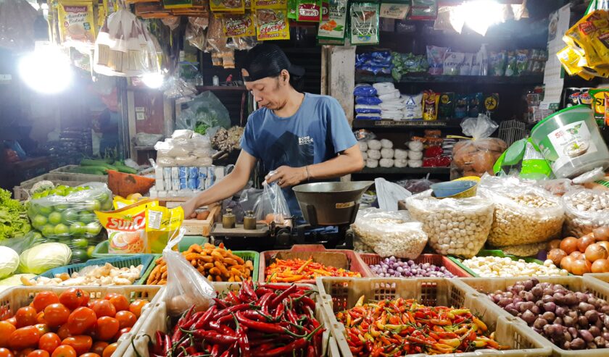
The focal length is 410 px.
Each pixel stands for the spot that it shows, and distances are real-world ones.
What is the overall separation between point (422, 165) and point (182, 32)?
3876 mm

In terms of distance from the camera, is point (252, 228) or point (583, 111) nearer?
point (252, 228)

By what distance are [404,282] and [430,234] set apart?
0.71 meters

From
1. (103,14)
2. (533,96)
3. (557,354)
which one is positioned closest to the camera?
(557,354)

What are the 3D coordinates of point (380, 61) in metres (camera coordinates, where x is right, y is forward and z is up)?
(0.93, 4.92, 1.42)

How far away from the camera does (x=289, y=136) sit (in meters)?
3.23

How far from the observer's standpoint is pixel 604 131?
357cm

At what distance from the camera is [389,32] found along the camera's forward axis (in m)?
5.57

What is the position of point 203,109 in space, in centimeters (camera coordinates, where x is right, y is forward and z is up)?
(-146, 584, 99)

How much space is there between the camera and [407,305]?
1.84m

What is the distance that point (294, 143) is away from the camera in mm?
3229

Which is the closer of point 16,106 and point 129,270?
point 129,270

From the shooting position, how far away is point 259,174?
5375 millimetres

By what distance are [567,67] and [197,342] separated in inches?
145

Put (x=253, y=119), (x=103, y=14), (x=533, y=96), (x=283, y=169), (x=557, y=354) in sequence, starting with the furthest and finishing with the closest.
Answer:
1. (x=533, y=96)
2. (x=103, y=14)
3. (x=253, y=119)
4. (x=283, y=169)
5. (x=557, y=354)

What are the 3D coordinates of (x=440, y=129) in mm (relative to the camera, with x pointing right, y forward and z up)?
(1883, 5613, 683)

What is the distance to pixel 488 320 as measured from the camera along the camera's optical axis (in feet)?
5.57

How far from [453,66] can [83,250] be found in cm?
450

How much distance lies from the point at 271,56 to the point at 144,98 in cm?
438

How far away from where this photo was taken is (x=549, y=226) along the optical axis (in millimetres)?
2648

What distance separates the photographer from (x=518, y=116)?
546cm

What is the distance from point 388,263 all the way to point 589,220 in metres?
1.36

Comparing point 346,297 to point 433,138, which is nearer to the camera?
point 346,297
